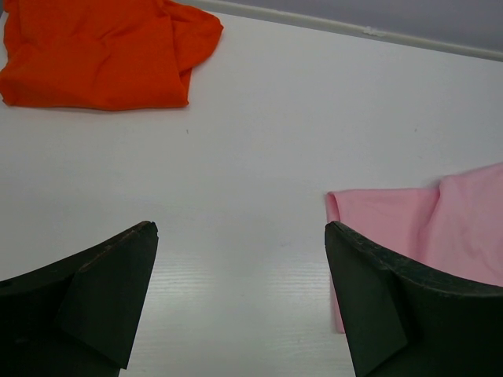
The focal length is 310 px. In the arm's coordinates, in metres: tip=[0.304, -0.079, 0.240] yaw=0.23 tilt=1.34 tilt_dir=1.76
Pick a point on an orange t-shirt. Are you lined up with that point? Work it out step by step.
Orange t-shirt: pixel (95, 54)
Where the gripper would land if lowered vertically: (213, 290)
Error right in the picture ≈ -0.176 m
Error up in the picture ≈ 0.293 m
Picture right, in the arm's axes = (cos(yaw), sin(yaw)) = (cos(0.23), sin(0.23)) = (0.974, 0.228)
Picture up, in the arm's axes = (-sin(yaw), cos(yaw)) = (-0.228, 0.974)
Move = error right × picture right + error up × picture up = -0.176 × (0.974, 0.228) + 0.293 × (-0.228, 0.974) = (-0.238, 0.245) m
New position = tip + move = (0.304, -0.079) + (-0.238, 0.245) = (0.066, 0.166) m
Length of the move = √((-0.238)² + 0.245²) = 0.342 m
Lined up (within 0.02 m)? 0.342 ≥ 0.02, so no
